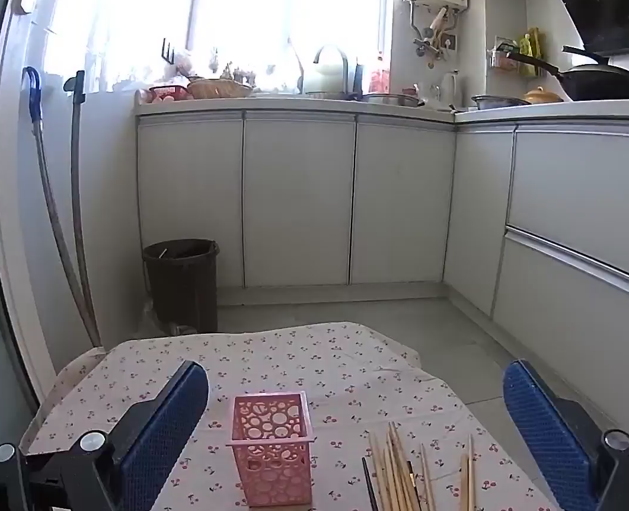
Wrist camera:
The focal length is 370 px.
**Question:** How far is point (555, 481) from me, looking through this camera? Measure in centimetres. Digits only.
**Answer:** 6.2

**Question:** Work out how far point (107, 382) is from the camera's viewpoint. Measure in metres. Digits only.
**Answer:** 0.492

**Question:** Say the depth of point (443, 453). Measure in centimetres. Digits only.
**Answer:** 37.0

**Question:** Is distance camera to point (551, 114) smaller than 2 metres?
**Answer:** yes

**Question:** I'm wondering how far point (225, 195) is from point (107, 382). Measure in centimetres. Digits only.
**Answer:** 87.5

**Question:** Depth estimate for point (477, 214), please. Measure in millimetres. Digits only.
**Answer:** 1177

